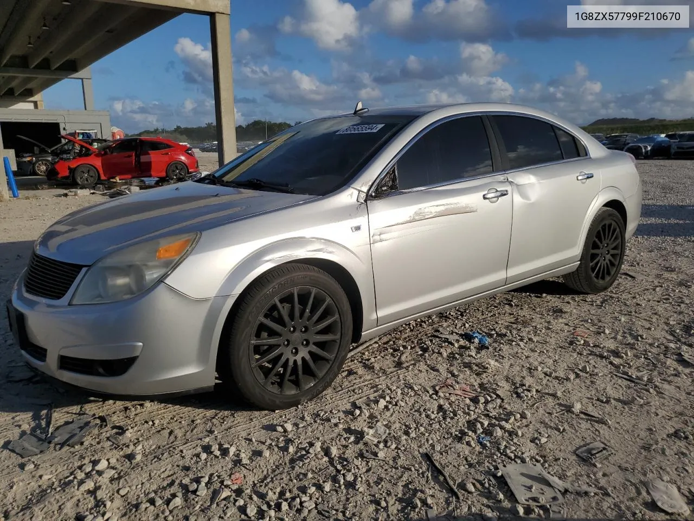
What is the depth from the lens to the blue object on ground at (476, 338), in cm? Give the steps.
Opposite edges: (464, 333), (489, 343)
Physical size across the line of sight ≈ 19.0 cm
Size in pixels = √((489 − 464)² + (343 − 333)²) = 27 px
Focal length ≈ 550 px
Depth = focal length × physical size ÷ size in pixels = 550 × 19.0 ÷ 27 = 387.0 cm
